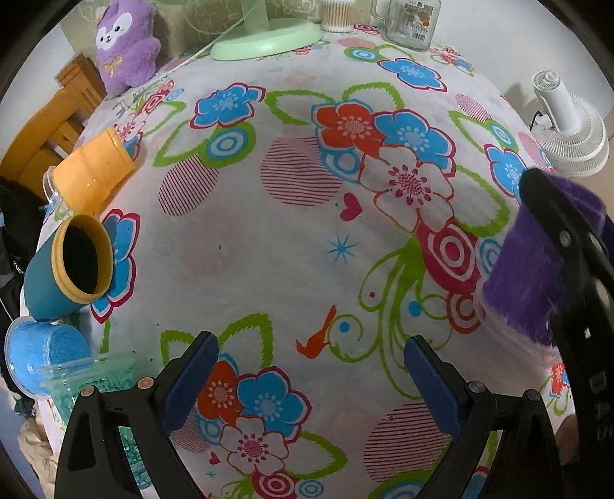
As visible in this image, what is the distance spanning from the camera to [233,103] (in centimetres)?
17.9

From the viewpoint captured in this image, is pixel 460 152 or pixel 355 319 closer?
pixel 355 319

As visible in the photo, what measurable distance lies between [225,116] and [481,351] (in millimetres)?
273

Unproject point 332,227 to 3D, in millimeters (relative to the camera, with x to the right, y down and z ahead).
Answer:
(14, -24, 138)

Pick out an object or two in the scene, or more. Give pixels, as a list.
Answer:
- orange cup (92, 175)
- blue cup (43, 354)
- teal cup (65, 269)

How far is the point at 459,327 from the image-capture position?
0.119 meters

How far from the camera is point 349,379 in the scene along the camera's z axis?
0.115 metres

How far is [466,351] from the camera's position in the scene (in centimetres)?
11.4

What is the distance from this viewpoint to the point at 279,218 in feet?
0.463

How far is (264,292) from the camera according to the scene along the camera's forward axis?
0.130 metres

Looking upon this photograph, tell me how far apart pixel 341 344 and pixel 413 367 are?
4.0cm

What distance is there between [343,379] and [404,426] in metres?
0.049

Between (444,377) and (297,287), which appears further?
(297,287)

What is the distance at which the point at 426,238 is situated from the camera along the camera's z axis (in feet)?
0.441

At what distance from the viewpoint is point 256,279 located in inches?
5.20

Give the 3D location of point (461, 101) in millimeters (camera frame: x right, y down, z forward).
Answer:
(175, -190, 177)

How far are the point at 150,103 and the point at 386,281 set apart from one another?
34.7 centimetres

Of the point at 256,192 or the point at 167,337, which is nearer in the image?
the point at 167,337
